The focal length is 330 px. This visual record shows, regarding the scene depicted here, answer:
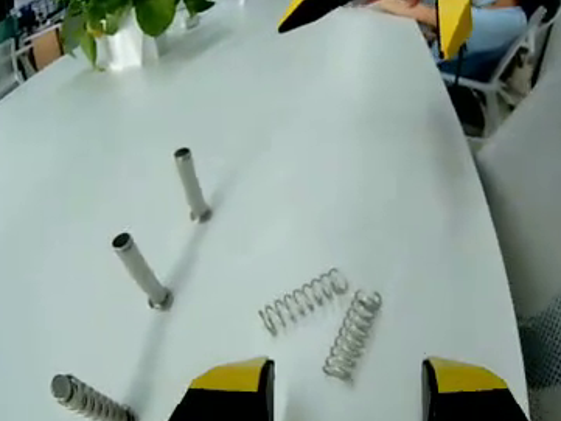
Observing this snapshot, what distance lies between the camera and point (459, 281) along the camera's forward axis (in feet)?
0.604

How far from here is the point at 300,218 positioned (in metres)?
0.237

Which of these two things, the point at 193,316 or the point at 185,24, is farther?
the point at 185,24

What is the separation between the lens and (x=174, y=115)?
0.378m

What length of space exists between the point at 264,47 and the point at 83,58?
0.609 metres

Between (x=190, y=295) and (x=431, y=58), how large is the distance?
1.831 feet

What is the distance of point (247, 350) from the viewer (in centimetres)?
16.9

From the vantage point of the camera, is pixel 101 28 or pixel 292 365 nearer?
pixel 292 365

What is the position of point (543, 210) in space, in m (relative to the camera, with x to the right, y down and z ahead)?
(0.197, -0.002, 0.192)

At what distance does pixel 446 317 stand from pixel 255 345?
0.112m

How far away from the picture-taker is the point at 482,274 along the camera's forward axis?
18.5 cm

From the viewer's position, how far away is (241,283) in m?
0.201

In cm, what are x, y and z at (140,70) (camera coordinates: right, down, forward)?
(-27.4, -26.0, 54.5)

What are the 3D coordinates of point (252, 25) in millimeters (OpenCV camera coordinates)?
(-86, -451, 720)

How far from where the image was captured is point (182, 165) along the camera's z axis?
8.15 inches

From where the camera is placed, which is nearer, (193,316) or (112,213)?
(193,316)

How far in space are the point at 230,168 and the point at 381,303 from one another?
0.174 metres

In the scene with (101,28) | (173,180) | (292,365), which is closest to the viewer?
(292,365)

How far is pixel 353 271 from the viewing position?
0.200 meters

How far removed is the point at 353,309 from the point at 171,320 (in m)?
0.109

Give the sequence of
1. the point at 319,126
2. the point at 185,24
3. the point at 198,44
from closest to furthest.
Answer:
the point at 319,126
the point at 198,44
the point at 185,24

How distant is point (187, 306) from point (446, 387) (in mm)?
155

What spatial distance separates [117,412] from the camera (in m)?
0.128
